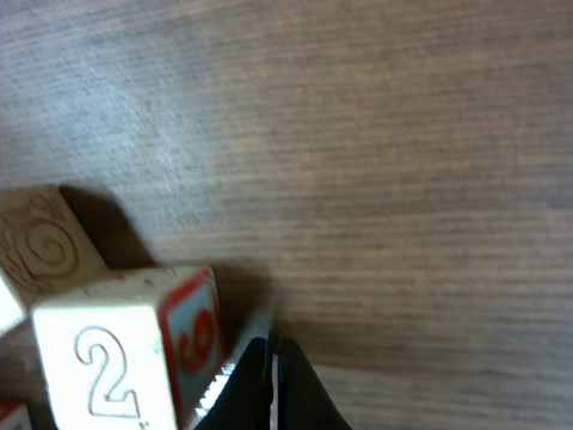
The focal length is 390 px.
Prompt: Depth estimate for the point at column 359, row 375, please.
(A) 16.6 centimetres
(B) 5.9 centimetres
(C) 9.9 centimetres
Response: (C)

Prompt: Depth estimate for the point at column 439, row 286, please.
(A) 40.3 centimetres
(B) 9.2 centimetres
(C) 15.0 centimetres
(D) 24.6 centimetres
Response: (B)

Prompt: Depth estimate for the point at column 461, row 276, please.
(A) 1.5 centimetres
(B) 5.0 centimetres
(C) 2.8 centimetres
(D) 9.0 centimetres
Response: (D)

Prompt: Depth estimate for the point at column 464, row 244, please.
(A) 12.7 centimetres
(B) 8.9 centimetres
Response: (B)

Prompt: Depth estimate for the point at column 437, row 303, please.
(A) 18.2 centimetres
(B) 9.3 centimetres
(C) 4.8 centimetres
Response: (B)

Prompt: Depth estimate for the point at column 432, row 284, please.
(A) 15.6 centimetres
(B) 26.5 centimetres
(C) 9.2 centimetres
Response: (C)

